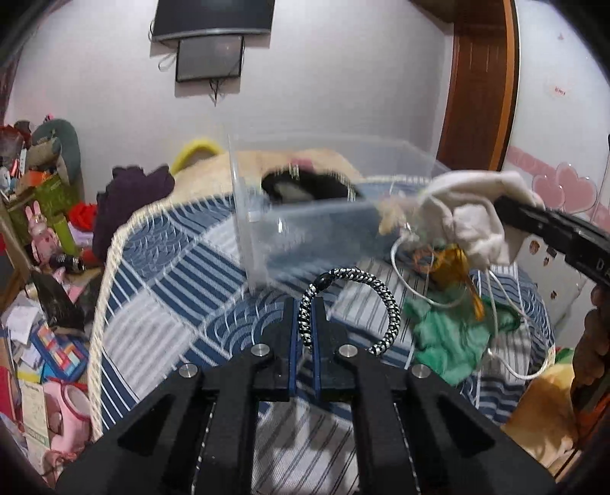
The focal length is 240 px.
The point at [185, 330] and the point at [256, 122]: how much farther off is the second one?
A. 21.1 centimetres
B. 67.4 centimetres
C. 37.7 centimetres
D. 120.5 centimetres
Answer: D
I'd like the distance from the camera to the point at [275, 244].
A. 7.9 centimetres
B. 15.9 centimetres
Answer: B
What's the distance between the point at [373, 132] and the point at [275, 244]?
A. 189.5 centimetres
B. 131.1 centimetres
Answer: A
How much farther into the scene does the point at [304, 419] lie than the point at [402, 383]?
A. 5.6 centimetres
B. 12.3 centimetres
Answer: A
what is distance of the point at [373, 132] to the camera
A. 90.1 centimetres
B. 170.5 centimetres
Answer: B
How far away does the point at [295, 256] sit from the point where this was shot?
A. 17.6 centimetres
B. 31.5 centimetres
Answer: A
